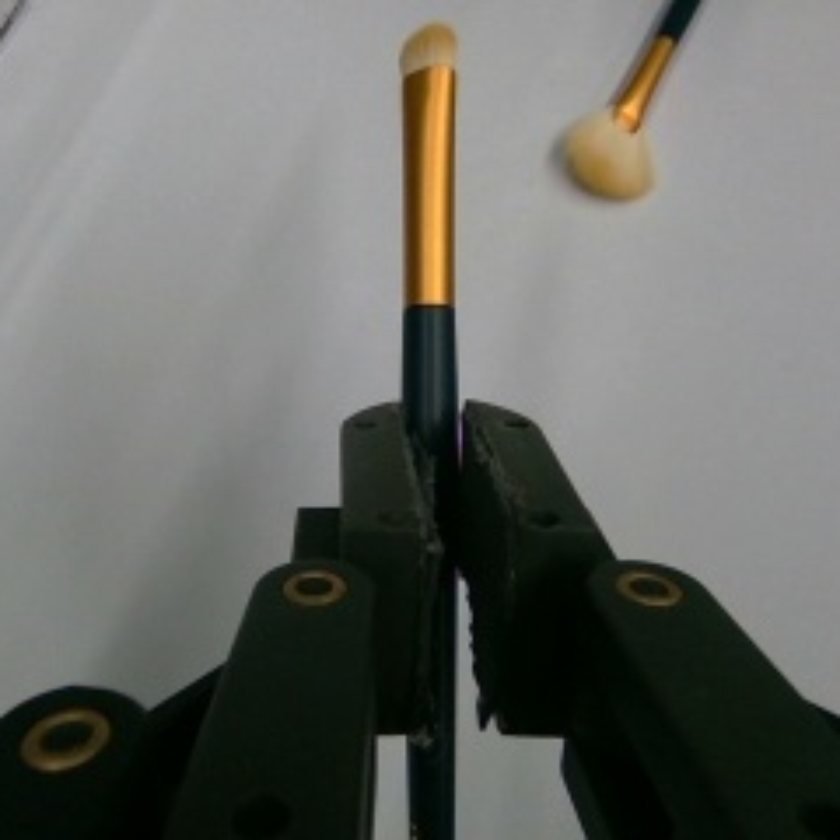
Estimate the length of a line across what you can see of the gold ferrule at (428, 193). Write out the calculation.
Actual span ≈ 2.8 cm
Endpoints: (428, 68), (428, 302)
Span in pixels = 302 - 68 = 234 px
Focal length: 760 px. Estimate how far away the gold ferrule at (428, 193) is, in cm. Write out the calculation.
Distance from the camera = focal length · actual span / span in pixels = 760 · 2.8 / 234 = 9.1 cm
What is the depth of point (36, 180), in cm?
19.5
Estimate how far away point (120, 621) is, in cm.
16.2
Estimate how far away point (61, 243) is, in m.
0.189
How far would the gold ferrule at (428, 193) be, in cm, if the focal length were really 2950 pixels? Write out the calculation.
Distance from the camera = focal length · actual span / span in pixels = 2950 · 2.8 / 234 = 35.3 cm
